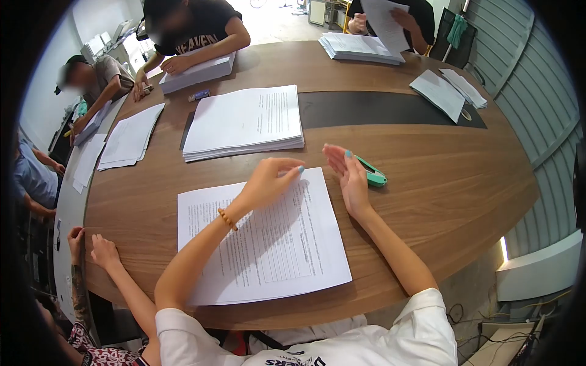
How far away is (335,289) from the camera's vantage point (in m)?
0.304

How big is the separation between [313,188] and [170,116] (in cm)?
53.1

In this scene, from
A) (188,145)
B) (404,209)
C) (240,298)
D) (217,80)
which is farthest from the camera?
(217,80)

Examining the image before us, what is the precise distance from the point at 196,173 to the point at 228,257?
0.762 feet

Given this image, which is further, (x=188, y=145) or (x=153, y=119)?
(x=153, y=119)

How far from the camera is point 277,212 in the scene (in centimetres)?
32.1

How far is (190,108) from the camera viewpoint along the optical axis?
0.486 meters

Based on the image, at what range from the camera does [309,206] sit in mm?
325

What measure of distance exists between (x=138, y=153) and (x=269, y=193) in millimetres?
487

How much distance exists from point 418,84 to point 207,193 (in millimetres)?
789

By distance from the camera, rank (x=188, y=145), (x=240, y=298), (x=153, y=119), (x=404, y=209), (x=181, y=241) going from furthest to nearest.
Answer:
(x=153, y=119)
(x=188, y=145)
(x=404, y=209)
(x=181, y=241)
(x=240, y=298)

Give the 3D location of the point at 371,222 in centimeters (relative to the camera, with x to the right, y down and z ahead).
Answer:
(12.3, 6.4, 31.1)

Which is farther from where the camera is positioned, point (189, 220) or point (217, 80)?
point (217, 80)

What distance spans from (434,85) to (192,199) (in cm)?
92.9

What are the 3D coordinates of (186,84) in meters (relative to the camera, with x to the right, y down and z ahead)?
(-0.422, -0.370, 0.526)

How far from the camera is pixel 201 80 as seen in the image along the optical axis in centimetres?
52.9

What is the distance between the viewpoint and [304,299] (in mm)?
296

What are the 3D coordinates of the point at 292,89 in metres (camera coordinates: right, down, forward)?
(-0.025, -0.271, 0.486)

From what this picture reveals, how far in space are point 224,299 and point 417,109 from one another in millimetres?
723

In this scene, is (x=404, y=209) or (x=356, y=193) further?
(x=404, y=209)

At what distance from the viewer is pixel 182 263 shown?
0.216 metres

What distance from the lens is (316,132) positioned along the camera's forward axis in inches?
17.54

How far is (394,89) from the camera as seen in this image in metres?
0.542
